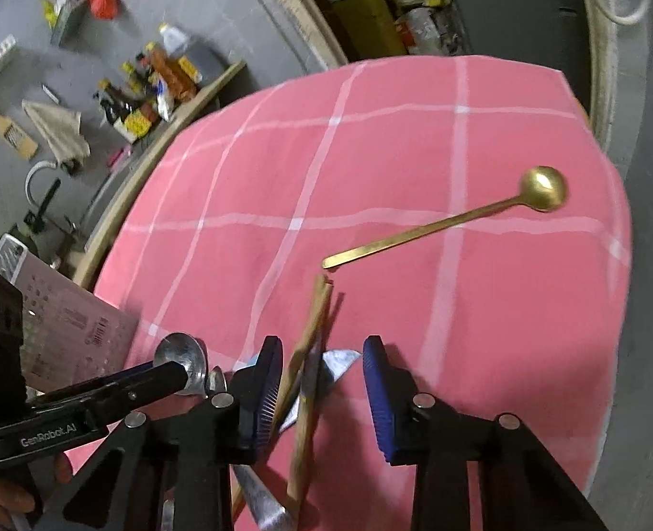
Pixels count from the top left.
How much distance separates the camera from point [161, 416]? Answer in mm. Its depth is about 163 millimetres.
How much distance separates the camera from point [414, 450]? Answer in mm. Its depth is about 63 millimetres.
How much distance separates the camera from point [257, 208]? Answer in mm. Its depth is about 215 millimetres.
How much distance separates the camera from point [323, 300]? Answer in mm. Its depth is about 148 millimetres.
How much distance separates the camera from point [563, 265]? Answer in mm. Its depth is about 101 millimetres.
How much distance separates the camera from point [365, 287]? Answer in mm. Its depth is about 144 millimetres.
